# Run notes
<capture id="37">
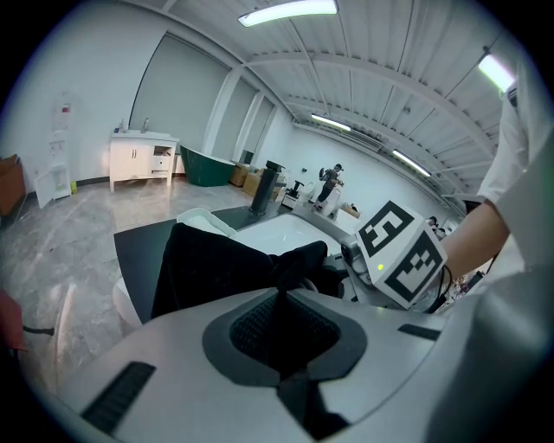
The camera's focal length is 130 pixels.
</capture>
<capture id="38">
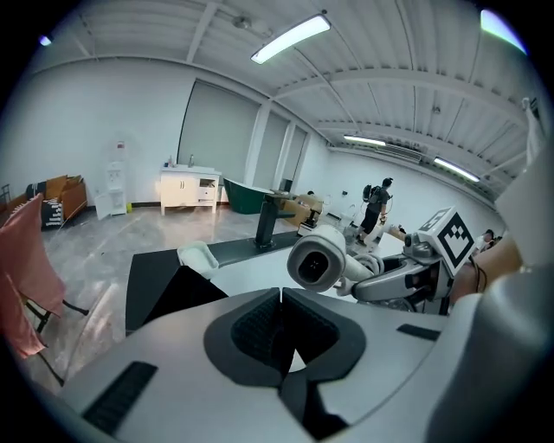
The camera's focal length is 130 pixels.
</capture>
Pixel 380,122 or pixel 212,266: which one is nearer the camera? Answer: pixel 212,266
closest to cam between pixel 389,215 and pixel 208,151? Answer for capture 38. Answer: pixel 208,151
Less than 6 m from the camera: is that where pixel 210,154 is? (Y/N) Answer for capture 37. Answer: Y
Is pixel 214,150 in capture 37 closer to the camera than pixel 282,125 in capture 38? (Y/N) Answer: Y
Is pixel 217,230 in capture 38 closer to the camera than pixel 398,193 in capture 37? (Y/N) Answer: Y
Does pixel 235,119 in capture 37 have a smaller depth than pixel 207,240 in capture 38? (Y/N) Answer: N
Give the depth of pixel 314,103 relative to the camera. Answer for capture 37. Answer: approx. 2.71 m
